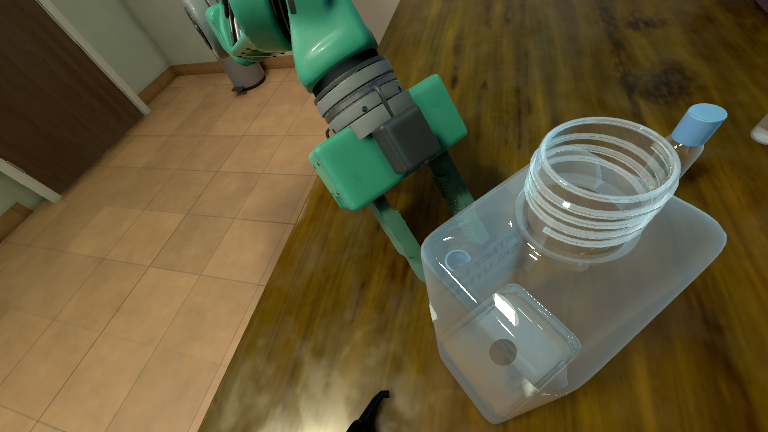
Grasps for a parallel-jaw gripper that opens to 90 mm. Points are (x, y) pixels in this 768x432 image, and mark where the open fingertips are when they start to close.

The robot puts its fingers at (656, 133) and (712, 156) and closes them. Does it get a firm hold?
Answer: Yes

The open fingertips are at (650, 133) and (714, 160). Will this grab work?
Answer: Yes

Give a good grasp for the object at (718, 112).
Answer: [[653, 133], [717, 154]]

